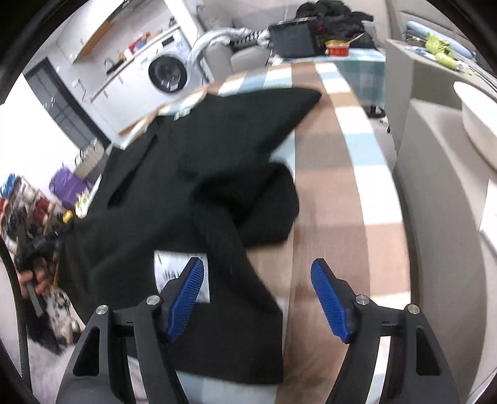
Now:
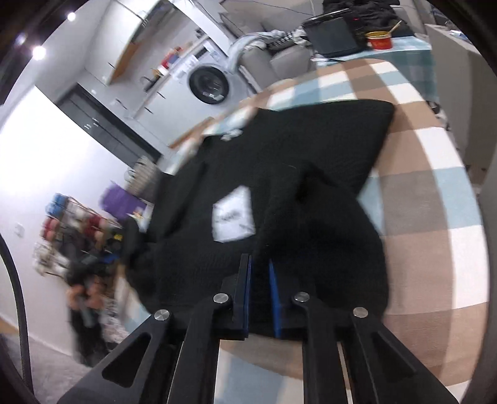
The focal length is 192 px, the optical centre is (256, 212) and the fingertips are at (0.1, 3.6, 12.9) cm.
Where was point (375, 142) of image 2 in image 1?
[295, 115]
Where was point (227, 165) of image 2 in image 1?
[176, 139]
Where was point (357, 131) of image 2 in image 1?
[284, 109]
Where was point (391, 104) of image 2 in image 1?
[320, 93]
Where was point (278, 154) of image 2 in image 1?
[219, 128]
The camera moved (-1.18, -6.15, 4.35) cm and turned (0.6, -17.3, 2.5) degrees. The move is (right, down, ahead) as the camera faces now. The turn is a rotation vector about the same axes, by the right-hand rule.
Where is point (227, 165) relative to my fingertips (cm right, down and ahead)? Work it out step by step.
Same point in image 1: (176, 139)
Lens distortion: too large to triangulate
Depth ≈ 33.0 cm
Right of the camera ≈ -5.0 cm
Down from the camera ≈ -8.3 cm
From the fingertips = (right, down, depth) - fingertips = (-5.0, -8.3, 33.0) - (0.1, 3.6, 12.9) = (-5.1, -11.9, 20.1) cm
If I closed now, would that point be between the fingertips? no
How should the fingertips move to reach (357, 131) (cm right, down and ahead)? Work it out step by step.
Same point in image 1: (284, 109)
Lens distortion: too large to triangulate
Depth ≈ 19.4 cm
Right of the camera ≈ 12.3 cm
Down from the camera ≈ -9.9 cm
From the fingertips = (right, down, depth) - fingertips = (12.3, -9.9, 19.4) - (0.1, 3.6, 12.9) = (12.2, -13.5, 6.5) cm
If I closed now, would that point be between the fingertips? no
